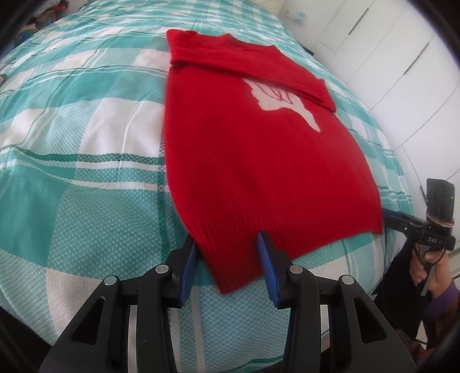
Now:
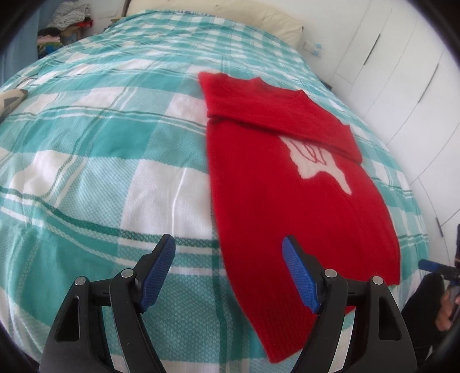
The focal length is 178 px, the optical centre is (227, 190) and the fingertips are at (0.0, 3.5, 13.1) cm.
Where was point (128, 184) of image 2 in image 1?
[89, 117]
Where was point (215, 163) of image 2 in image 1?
[172, 95]
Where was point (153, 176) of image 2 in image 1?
[112, 108]
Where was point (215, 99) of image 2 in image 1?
[179, 49]
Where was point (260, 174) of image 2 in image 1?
[216, 103]
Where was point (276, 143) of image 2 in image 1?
[238, 83]
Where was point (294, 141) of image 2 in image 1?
[259, 83]
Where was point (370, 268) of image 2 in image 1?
[343, 205]
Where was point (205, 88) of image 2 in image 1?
[171, 41]
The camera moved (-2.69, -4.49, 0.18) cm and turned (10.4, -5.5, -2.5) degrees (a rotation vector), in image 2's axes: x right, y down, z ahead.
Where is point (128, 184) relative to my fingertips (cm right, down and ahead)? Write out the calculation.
In image 1: (89, 117)
Lens distortion: too large to triangulate
Depth by eye ≈ 14.3 cm
Right of the camera ≈ -9.0 cm
Down from the camera ≈ -0.6 cm
From the fingertips = (right, down, depth) − fingertips = (-9.0, -0.6, 14.3) − (0.0, 3.5, 13.1) = (-9.0, -4.1, 1.2) cm
Would closing now pinch that exact spot? no
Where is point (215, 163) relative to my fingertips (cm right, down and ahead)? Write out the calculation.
In image 1: (172, 95)
Lens distortion: too large to triangulate
Depth by eye ≈ 19.0 cm
Right of the camera = (x − centre x) × depth ÷ focal length = (215 − 227) × 19.0 ÷ 178 = -1.3 cm
Down from the camera = (y − centre y) × depth ÷ focal length = (163 − 190) × 19.0 ÷ 178 = -2.9 cm
From the fingertips = (right, down, depth) − fingertips = (-1.3, -2.9, 19.0) − (0.0, 3.5, 13.1) = (-1.3, -6.4, 5.9) cm
Would closing now pinch that exact spot? no
